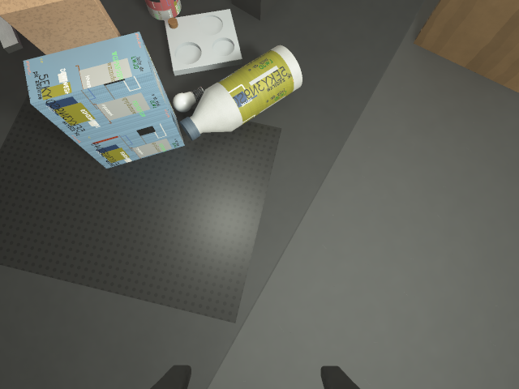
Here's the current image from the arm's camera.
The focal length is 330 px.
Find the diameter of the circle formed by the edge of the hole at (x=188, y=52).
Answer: 41 millimeters
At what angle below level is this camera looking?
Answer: 73°
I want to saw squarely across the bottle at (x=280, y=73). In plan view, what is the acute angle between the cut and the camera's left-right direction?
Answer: 49°
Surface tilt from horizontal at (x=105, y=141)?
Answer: 90°
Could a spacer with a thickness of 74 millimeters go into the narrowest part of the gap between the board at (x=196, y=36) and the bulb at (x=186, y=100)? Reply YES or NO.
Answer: NO
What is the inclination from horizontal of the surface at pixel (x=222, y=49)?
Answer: 0°
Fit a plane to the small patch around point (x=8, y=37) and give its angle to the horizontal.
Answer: 0°
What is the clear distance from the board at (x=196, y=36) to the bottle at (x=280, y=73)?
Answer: 35 millimeters
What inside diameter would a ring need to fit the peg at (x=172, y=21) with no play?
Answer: 14 millimeters
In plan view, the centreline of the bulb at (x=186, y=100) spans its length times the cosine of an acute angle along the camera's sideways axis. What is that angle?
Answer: 34°
